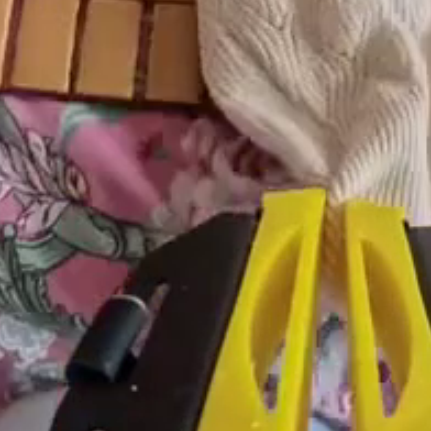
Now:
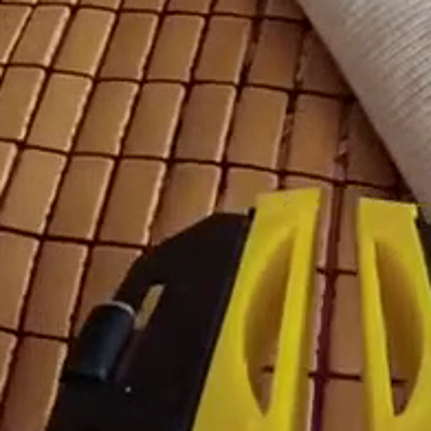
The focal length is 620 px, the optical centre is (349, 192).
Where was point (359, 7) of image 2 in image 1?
out of view
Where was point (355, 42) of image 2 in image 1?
out of view
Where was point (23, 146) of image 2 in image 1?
out of view
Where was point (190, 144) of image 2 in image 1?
out of view
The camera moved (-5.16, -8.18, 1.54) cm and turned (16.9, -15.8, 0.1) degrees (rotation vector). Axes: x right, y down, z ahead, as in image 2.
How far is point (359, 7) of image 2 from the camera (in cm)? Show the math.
Same point in image 1: out of view, so can't triangulate
Estimated depth ~ 29.1 cm
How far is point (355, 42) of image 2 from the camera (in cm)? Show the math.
Same point in image 1: out of view, so can't triangulate
Estimated depth ~ 28.6 cm
